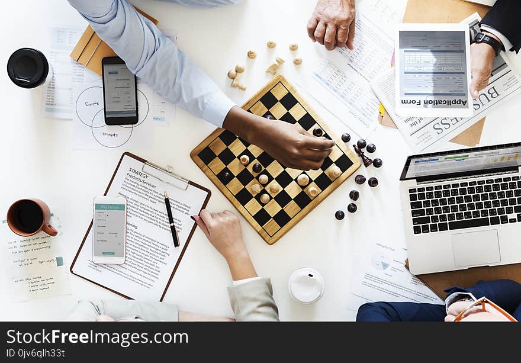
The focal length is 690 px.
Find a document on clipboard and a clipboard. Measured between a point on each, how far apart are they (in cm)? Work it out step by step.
Document on clipboard: pixel (145, 230), depth ~ 158.9 cm
Clipboard: pixel (164, 178), depth ~ 158.7 cm
Gap in the image plane ~ 12.6 cm
Depth gap = 158.9 - 158.7 = 0.2 cm
Straight-line distance = sqrt(gap in the image plane**2 + depth gap**2) = sqrt(12.6**2 + 0.2**2) = 12.6 cm
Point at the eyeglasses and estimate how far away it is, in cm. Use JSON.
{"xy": [483, 308], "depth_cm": 139.1}
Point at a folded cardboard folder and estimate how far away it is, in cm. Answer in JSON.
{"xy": [96, 48], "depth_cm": 158.0}
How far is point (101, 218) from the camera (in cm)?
158.3
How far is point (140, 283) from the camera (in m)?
1.583
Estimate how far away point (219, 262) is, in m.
1.584
